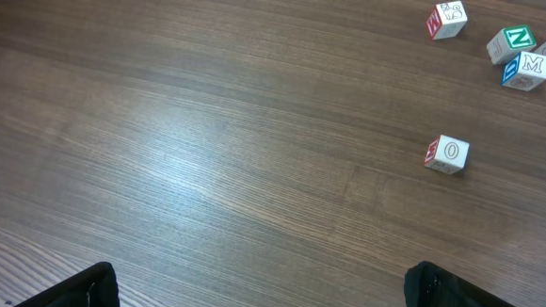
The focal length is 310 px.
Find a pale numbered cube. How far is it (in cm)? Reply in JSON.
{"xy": [526, 69], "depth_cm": 35.3}
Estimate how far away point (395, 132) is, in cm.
37.3
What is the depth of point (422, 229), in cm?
34.0
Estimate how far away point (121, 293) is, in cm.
33.9
